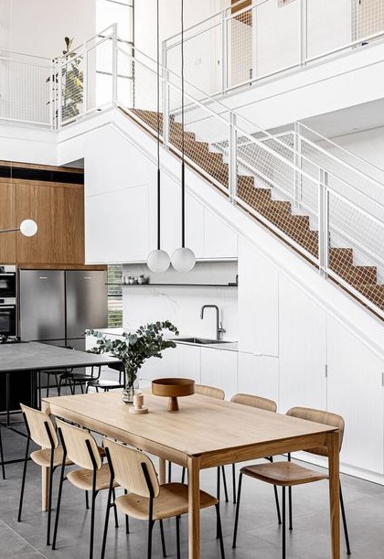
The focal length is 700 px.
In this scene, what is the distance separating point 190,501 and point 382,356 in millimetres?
2521

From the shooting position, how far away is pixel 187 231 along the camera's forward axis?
7509 millimetres

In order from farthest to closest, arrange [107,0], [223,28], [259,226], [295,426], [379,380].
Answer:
[107,0], [223,28], [259,226], [379,380], [295,426]

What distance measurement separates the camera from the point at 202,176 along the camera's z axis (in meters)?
7.32

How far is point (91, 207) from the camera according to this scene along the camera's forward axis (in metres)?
9.65

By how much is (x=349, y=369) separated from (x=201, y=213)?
243cm

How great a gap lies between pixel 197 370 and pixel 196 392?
2.02m

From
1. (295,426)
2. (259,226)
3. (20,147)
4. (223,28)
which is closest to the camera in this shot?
(295,426)

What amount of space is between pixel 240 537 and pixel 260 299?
269 cm

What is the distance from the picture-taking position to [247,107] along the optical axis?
7761mm

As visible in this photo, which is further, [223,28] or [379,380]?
[223,28]

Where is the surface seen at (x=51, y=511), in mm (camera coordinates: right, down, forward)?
(-946, 1563, 4771)

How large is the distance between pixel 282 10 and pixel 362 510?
6.51m

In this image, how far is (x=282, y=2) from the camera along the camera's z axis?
905 cm

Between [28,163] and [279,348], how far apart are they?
17.0 ft

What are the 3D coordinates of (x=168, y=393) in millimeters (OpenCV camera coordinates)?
(-146, 711, 4395)

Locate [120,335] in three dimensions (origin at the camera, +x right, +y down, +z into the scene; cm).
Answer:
(-93, 72, 907)

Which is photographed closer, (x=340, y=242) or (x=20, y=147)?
(x=340, y=242)

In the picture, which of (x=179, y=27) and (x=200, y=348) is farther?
(x=179, y=27)

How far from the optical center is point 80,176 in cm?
1051

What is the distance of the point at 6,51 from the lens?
34.9ft

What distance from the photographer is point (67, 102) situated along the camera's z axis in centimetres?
1021

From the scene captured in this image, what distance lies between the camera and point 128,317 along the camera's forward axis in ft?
33.1
